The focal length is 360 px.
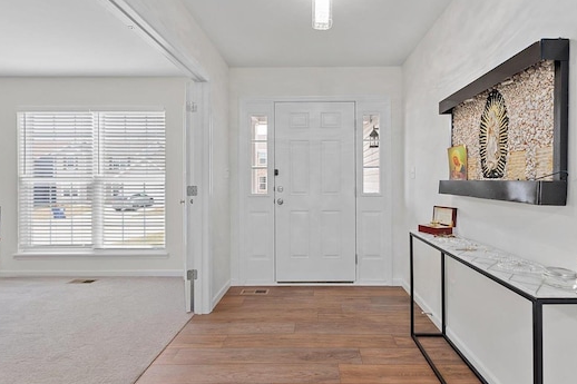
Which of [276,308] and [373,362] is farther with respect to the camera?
[276,308]

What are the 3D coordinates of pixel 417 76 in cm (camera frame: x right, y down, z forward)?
(124, -111, 336)

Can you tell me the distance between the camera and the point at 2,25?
3.08m

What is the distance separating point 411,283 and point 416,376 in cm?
65

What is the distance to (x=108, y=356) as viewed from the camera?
2.55 m

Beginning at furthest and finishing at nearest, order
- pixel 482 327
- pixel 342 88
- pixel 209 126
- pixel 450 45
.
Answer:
pixel 342 88, pixel 209 126, pixel 450 45, pixel 482 327

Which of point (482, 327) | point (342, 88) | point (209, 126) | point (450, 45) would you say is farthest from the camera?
point (342, 88)

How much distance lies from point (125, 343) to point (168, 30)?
2.22m

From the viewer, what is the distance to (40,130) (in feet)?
15.4

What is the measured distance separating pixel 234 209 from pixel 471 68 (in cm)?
277

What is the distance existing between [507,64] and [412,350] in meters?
1.91

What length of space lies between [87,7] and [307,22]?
65.6 inches

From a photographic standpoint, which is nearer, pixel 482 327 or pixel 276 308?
pixel 482 327

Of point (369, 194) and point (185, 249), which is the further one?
point (369, 194)

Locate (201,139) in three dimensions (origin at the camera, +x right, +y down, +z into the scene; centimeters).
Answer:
(-78, -47, 327)

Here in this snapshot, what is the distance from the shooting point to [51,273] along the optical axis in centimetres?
473

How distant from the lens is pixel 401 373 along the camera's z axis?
2.21 metres

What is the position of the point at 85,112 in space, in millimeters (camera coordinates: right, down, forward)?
(-2533, -998, 4637)

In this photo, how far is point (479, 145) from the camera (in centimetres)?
207

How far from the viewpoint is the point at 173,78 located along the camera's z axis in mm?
4544

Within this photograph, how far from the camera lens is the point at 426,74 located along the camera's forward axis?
3.10 meters

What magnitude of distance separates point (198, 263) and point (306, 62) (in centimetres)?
232

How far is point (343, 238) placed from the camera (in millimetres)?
4067
